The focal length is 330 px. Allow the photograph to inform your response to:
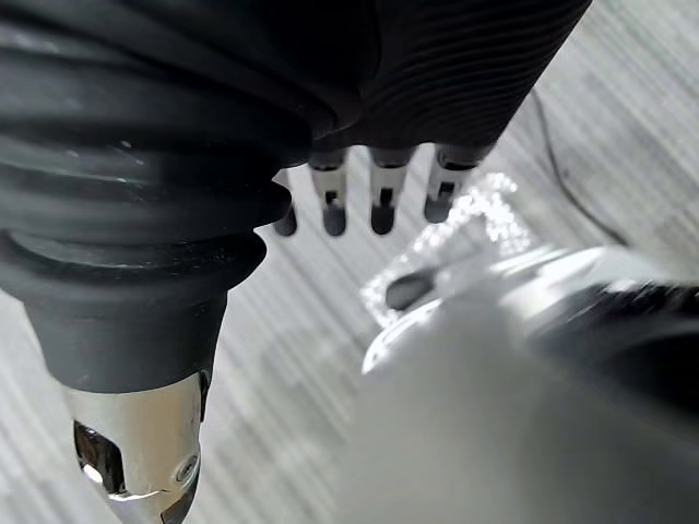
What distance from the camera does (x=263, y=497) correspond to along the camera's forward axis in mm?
635

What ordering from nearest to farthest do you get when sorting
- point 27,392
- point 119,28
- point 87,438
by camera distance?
1. point 119,28
2. point 87,438
3. point 27,392

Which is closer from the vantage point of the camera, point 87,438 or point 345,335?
point 87,438

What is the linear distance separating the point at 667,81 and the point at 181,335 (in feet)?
2.699

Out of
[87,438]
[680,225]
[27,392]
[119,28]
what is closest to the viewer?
[119,28]

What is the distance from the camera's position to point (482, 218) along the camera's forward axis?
0.575 meters

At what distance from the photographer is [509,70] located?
74 millimetres

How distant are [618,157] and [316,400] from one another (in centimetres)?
66.5

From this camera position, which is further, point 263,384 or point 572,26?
point 263,384

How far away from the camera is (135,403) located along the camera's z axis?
0.208 ft

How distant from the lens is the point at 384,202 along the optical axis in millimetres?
170

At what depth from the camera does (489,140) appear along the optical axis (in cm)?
11.0

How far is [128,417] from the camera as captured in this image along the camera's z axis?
0.211 ft

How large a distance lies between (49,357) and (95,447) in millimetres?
23

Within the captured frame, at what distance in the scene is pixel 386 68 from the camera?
6.8cm

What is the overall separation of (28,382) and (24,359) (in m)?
0.052

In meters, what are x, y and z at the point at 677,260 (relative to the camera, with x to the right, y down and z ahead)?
(0.548, -0.025, 0.526)

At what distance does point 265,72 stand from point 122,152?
0.022m

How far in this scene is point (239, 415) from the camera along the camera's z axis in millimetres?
638

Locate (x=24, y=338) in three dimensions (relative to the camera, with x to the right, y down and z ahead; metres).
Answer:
(-0.690, 0.138, 0.719)

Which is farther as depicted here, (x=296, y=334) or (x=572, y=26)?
(x=296, y=334)

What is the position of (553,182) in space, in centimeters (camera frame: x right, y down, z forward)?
(36.5, -15.9, 56.3)

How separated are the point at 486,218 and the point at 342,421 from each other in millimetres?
443
